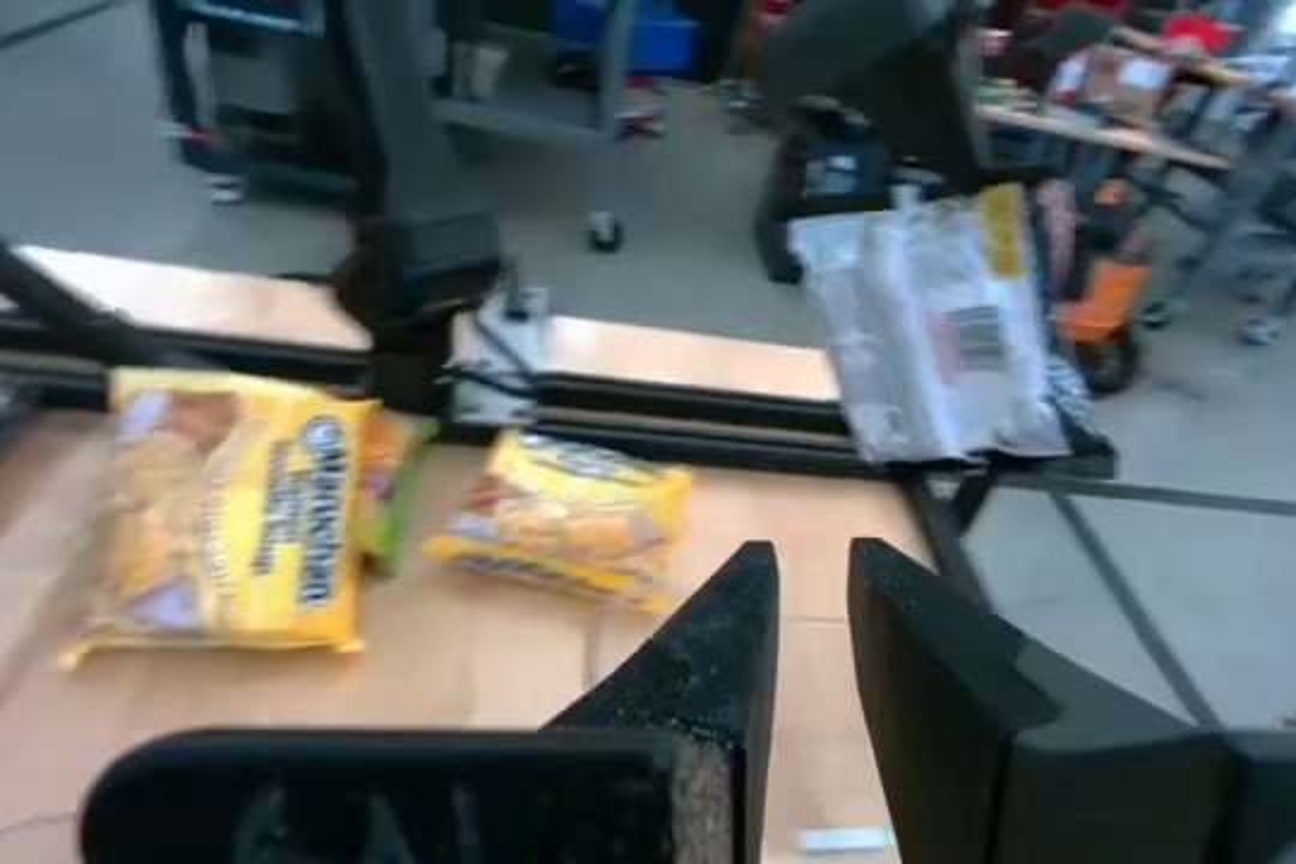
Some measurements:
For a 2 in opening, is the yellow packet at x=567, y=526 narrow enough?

No.

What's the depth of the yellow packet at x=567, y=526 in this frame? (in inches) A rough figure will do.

Roughly 17 in.

